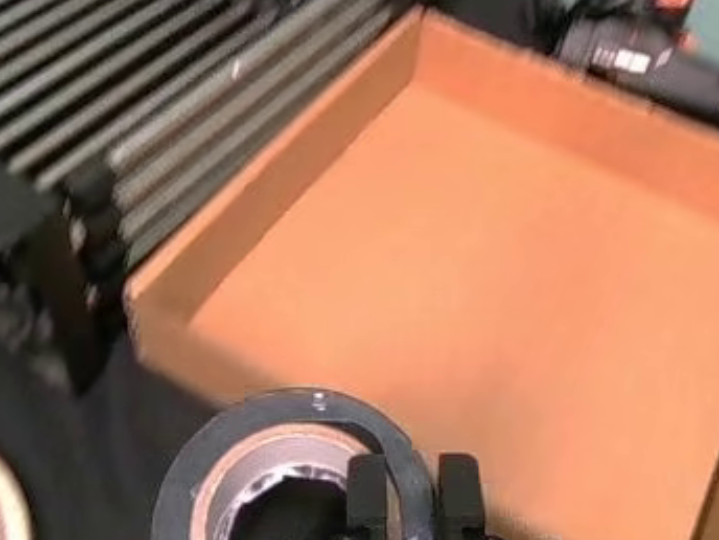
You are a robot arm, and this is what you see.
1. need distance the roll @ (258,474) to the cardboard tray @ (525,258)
roughly 18.2 cm
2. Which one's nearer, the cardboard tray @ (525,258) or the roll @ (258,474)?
the roll
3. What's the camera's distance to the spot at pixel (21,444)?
roughly 27.2 cm
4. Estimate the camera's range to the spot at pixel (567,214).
roughly 35.5 cm
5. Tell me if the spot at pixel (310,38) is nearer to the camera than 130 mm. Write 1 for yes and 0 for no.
0
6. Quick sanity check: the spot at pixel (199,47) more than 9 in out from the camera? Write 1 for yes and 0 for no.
1
